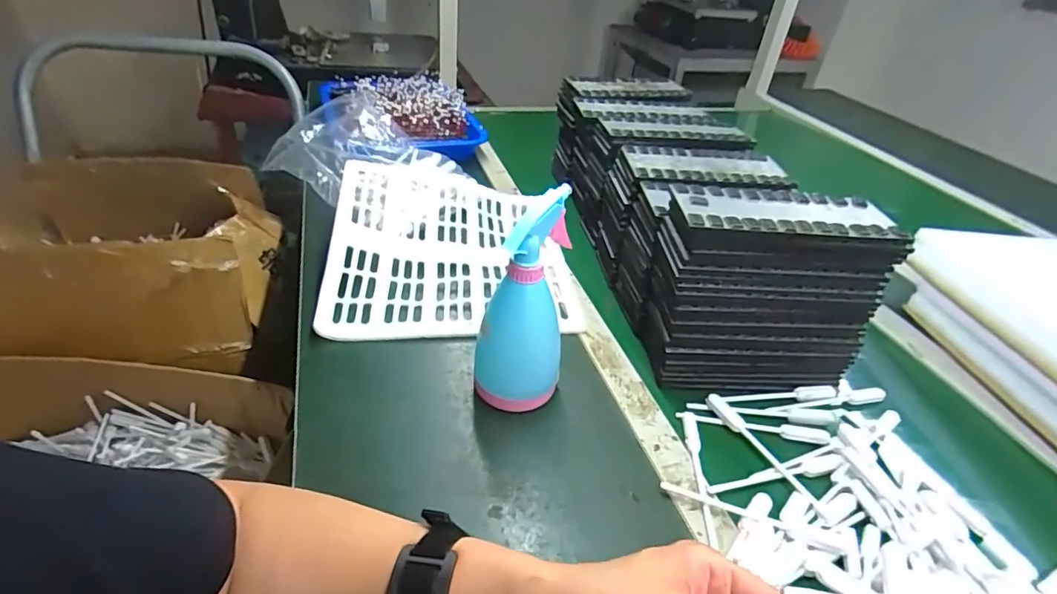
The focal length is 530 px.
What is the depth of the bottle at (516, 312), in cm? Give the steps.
Endpoints: (535, 196), (519, 412)
Real span ≈ 19.8 cm
Span in the image = sqrt((535 - 519)^2 + (412 - 196)^2) = 217 px
Distance = focal length * real span / span in the image = 530 * 19.8 / 217 = 48.4 cm
